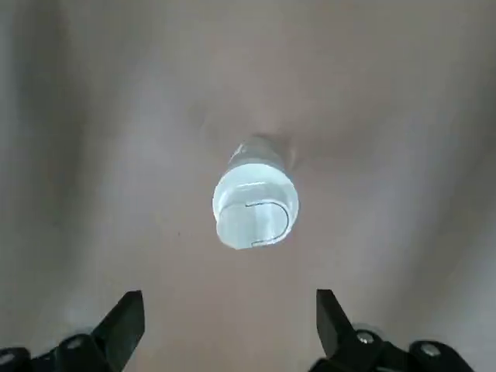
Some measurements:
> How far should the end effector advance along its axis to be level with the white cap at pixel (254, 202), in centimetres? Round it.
3
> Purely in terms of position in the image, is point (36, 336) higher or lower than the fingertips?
lower
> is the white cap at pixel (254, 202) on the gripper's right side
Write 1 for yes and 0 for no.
1
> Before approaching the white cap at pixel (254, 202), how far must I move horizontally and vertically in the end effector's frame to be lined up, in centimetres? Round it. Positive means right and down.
(1, -4)
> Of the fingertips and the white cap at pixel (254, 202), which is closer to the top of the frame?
the white cap at pixel (254, 202)
